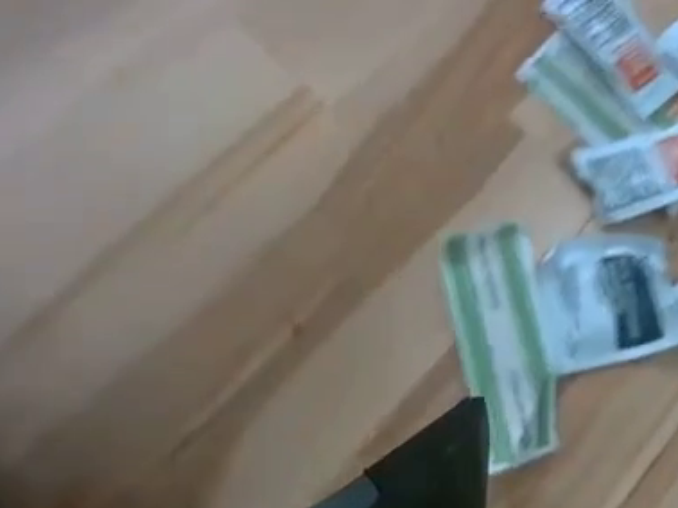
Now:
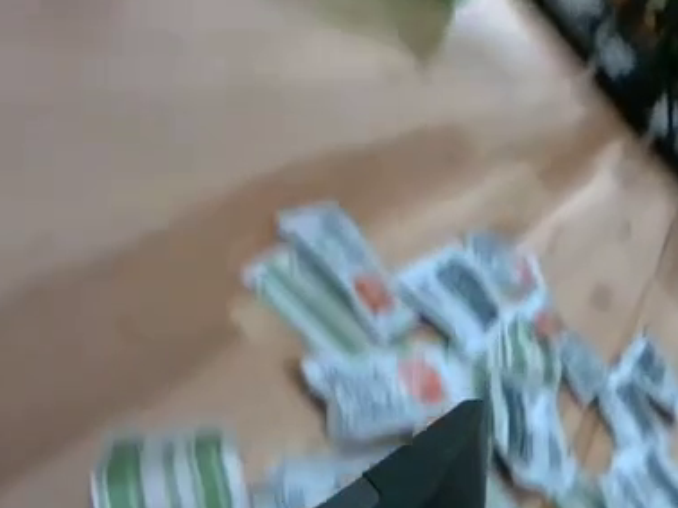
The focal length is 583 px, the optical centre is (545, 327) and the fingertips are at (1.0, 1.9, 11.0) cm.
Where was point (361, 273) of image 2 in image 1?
[624, 45]
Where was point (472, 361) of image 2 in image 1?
out of view
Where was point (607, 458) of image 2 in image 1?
out of view
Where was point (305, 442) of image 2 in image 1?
[576, 225]
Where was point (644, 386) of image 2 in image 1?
out of view
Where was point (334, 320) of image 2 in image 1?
[598, 104]
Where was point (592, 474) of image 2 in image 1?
out of view
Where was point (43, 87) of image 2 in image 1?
out of view
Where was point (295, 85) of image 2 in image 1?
out of view
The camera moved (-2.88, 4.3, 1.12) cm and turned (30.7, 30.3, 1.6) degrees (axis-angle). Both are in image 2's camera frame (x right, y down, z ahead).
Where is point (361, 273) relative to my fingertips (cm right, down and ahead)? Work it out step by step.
In image 1: (624, 45)
Lens distortion: small
Corrected for the turn = (624, 45) rotated by (-30.7, -30.3, -1.6) degrees = (299, 379)
Disparity in y = 379 − 273 = 106 px
Pixels from centre = 379 − 327 = 52 px
Depth = (focal length × move down − pixels from centre × move ahead) / disparity = (583 × 4.3 − 52 × 1.12) / 106 = (2506.9 − 58.24) / 106 = 2448.66 / 106 = 23.1 cm
Right of the camera = (x − centre x) × depth / focal length = (361 − 545) × 23.1 / 583 = -7.3 cm
Down from the camera = (y − centre y) × depth / focal length = (273 − 327) × 23.1 / 583 = -2.1 cm
From the fingertips = (right, down, depth) − fingertips = (-7.3, -2.1, 23.1) − (1.0, 1.9, 11.0) = (-8.3, -4.0, 12.1) cm
If I closed now, would that point be between the fingertips? no
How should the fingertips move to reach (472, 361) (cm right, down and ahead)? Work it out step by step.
In image 1: out of view, so can't triangulate
Depth by eye ≈ 25.2 cm
Right of the camera = (x − centre x) × depth / focal length = (472 − 545) × 25.2 / 583 = -3.2 cm
Down from the camera = (y − centre y) × depth / focal length = (361 − 327) × 25.2 / 583 = 1.5 cm
From the fingertips = (right, down, depth) − fingertips = (-3.2, 1.5, 25.2) − (1.0, 1.9, 11.0) = (-4.2, -0.4, 14.2) cm
If I closed now, would that point be between the fingertips? no
